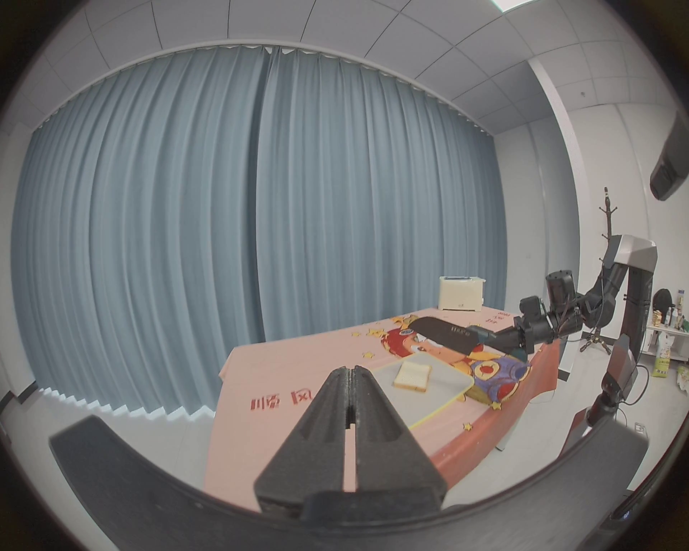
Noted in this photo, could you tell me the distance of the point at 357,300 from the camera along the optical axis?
132.8 centimetres

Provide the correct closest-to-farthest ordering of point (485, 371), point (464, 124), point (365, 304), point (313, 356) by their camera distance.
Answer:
point (485, 371), point (313, 356), point (365, 304), point (464, 124)

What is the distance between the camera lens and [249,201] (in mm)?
996

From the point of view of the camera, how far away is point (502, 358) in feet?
1.373

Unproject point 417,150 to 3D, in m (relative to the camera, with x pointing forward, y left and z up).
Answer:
(1.403, -0.667, 1.124)

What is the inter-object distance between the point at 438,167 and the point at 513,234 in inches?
67.85

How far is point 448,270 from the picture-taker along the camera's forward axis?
5.550 feet

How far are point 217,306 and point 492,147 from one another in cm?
381.9

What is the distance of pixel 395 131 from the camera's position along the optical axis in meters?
1.307

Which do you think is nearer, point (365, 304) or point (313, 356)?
point (313, 356)

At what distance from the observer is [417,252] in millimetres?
1518

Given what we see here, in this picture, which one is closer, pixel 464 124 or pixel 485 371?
pixel 485 371

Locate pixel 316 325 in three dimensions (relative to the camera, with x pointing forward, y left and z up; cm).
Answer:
(127.0, 18.3, -34.2)

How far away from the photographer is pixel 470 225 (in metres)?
1.792

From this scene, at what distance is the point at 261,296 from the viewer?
1035mm

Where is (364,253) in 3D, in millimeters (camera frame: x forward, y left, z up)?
(1337, -160, 164)

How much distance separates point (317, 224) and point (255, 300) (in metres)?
0.614

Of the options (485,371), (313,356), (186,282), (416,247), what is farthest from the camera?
(416,247)

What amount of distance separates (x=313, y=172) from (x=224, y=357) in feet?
4.376

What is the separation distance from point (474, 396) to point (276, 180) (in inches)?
52.62

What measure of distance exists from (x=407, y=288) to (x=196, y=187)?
1.687 metres

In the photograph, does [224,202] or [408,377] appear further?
[224,202]

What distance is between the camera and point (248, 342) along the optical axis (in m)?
1.032
